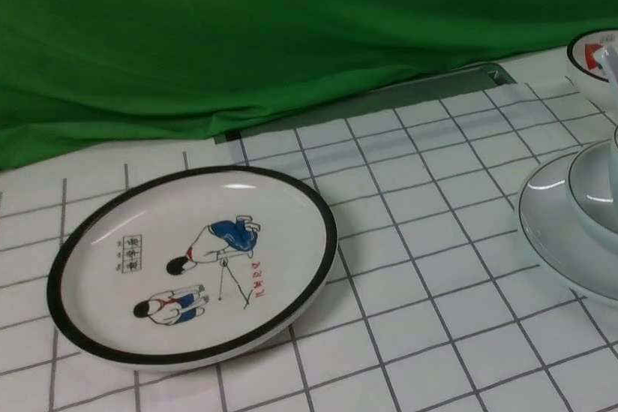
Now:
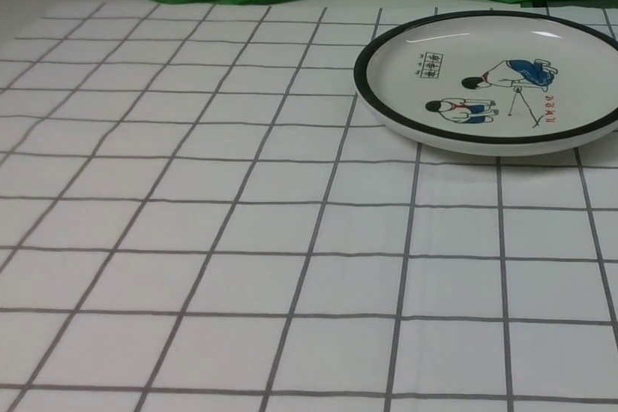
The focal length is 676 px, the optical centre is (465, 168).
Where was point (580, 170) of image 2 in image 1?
[295, 344]
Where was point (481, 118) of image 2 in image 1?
[192, 311]
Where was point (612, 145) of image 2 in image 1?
[320, 304]
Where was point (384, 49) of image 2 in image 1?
[75, 254]
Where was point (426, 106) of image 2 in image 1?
[134, 311]
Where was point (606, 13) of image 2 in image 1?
[298, 135]
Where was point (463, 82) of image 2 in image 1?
[168, 267]
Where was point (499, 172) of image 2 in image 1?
[219, 371]
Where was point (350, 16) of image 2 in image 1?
[31, 200]
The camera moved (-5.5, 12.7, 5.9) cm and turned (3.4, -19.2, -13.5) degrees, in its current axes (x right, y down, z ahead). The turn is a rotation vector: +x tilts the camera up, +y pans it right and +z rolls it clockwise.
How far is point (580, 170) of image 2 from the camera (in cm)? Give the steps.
In image 1: (295, 344)
Lens distortion: small
Corrected for the turn = (295, 344) rotated by (-3.4, 19.2, 13.5) degrees = (482, 363)
Disparity in y = 363 − 170 = 193 px
Pixels from centre = 363 − 168 = 195 px
Depth = (focal length × move down − pixels from centre × move ahead) ÷ disparity = (676 × 12.7 − 195 × 5.9) ÷ 193 = (8585.2 − 1150.5) ÷ 193 = 7434.7 ÷ 193 = 38.5 cm
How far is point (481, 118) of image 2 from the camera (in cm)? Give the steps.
In image 1: (192, 311)
Lens distortion: small
Corrected for the turn = (192, 311) rotated by (-3.4, 19.2, 13.5) degrees = (401, 302)
Disparity in y = 302 − 118 = 184 px
Pixels from centre = 302 − 168 = 134 px
Depth = (focal length × move down − pixels from centre × move ahead) ÷ disparity = (676 × 12.7 − 134 × 5.9) ÷ 184 = (8585.2 − 790.6) ÷ 184 = 7794.6 ÷ 184 = 42.4 cm
